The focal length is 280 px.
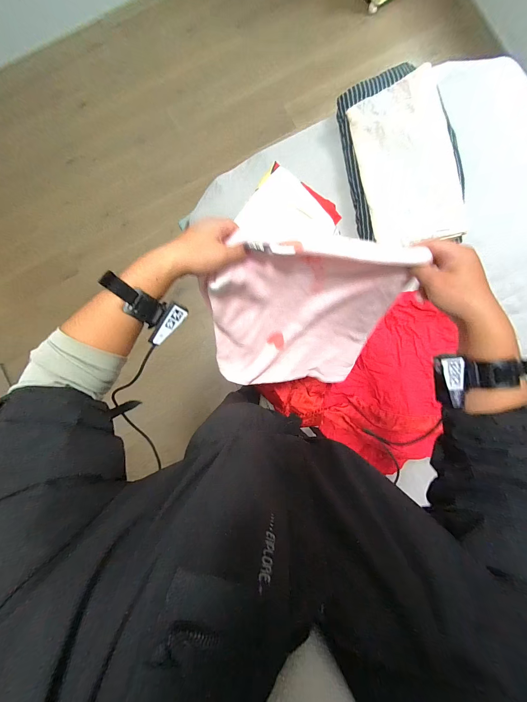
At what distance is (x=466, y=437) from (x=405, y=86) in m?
1.190

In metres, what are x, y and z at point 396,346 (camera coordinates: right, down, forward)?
(0.512, -0.018, 1.063)

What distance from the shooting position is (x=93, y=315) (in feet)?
1.116

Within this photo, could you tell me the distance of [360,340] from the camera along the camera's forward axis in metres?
0.633

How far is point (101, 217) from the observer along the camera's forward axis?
1.612 metres

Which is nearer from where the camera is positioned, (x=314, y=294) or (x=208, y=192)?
(x=314, y=294)

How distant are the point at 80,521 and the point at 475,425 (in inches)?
17.16

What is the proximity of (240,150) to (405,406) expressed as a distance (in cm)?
173.1

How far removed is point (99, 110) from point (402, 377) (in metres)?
2.191

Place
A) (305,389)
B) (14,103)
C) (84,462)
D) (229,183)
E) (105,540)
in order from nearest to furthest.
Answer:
1. (105,540)
2. (84,462)
3. (305,389)
4. (229,183)
5. (14,103)

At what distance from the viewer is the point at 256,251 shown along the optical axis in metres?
0.416

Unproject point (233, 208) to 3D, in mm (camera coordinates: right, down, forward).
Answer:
(-113, -545, 1057)

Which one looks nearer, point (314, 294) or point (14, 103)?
point (314, 294)

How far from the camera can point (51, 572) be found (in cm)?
18.2

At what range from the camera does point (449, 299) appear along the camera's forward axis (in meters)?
0.353

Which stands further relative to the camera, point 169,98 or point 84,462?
point 169,98

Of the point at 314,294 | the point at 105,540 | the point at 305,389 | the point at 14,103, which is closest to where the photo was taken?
the point at 105,540

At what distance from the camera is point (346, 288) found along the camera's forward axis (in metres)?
0.486

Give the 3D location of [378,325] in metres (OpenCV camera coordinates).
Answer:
(0.447, -0.097, 1.073)

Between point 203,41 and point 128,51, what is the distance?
0.453m

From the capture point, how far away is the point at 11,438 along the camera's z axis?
0.250m

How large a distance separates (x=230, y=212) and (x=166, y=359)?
959 millimetres

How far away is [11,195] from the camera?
1590 mm
